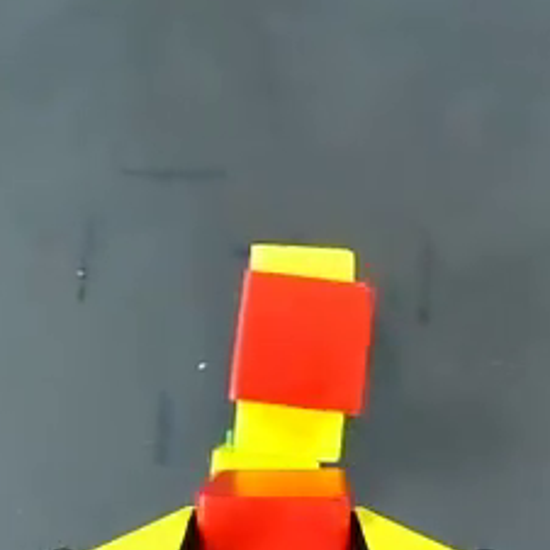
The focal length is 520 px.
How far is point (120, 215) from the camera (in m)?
0.239
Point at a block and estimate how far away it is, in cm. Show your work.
Location: (302, 339)
Opposite edges: (236, 334), (369, 350)
Apparent size = sqrt((369 - 236)^2 + (350 - 334)^2) = 134 px
Real size ≈ 3.0 cm
Depth = focal length * real size / apparent size = 520 * 3.0 / 134 = 11.6 cm
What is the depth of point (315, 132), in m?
0.248
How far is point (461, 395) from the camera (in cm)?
23.3
